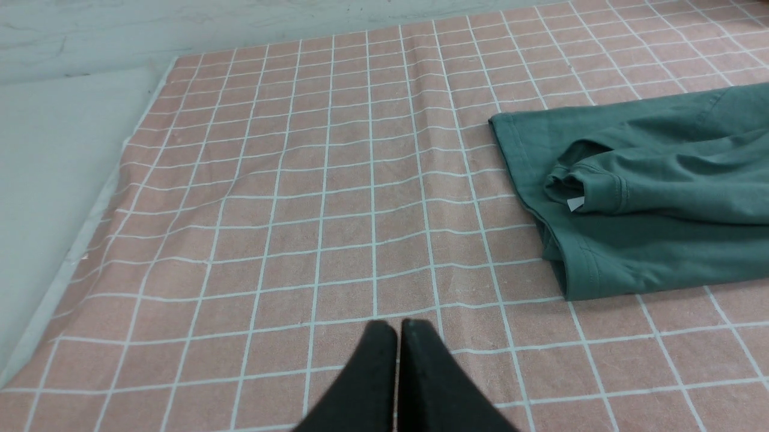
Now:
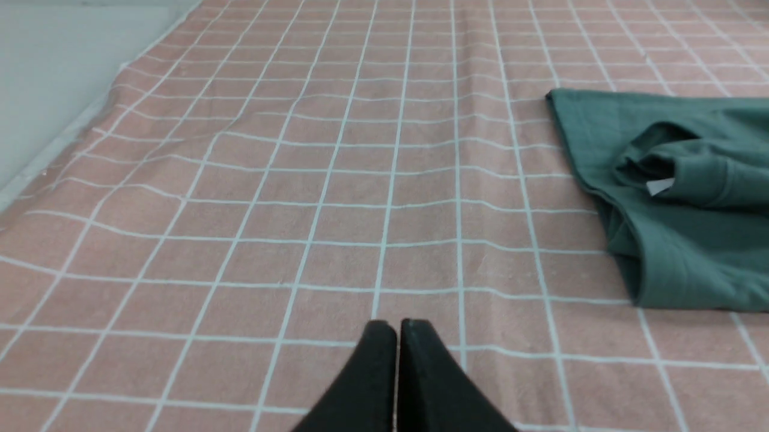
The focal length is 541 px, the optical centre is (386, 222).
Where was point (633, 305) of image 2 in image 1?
[565, 299]
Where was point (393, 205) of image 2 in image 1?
[377, 242]
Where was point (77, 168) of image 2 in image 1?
[115, 250]
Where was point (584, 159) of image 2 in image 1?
[522, 180]
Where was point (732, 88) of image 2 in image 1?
[643, 88]
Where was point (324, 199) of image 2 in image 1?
[321, 245]
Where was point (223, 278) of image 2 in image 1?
[255, 326]
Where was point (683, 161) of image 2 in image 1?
[590, 183]
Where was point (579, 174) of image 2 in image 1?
[519, 194]
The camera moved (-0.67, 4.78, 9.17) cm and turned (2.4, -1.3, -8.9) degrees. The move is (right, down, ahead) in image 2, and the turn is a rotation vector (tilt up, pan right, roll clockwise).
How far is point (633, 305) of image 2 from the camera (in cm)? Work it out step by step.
In image 1: (565, 299)
Lens distortion: small
Without the rotation = (565, 299) rotated by (-2.4, 1.3, 8.9) degrees = (564, 351)
Shift in x = 564 - 633 = -69 px
Pixels from centre = 564 - 386 = 178 px
Depth = (focal length · move right - pixels from centre · move ahead) / shift = (541 · (-0.67) - 178 · 9.17) / (-69) = (-362.47 - 1632.26) / (-69) = -1994.73 / (-69) = 28.9 cm
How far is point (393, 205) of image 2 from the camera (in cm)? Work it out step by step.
In image 1: (377, 242)
Lens distortion: small
Without the rotation = (377, 242) rotated by (-2.4, 1.3, 8.9) degrees = (384, 264)
Shift in y = 264 - 205 = 59 px
Pixels from centre = 264 - 222 = 42 px
Depth = (focal length · move down - pixels from centre · move ahead) / shift = (541 · 4.78 - 42 · 9.17) / 59 = (2585.98 - 385.14) / 59 = 2200.84 / 59 = 37.3 cm
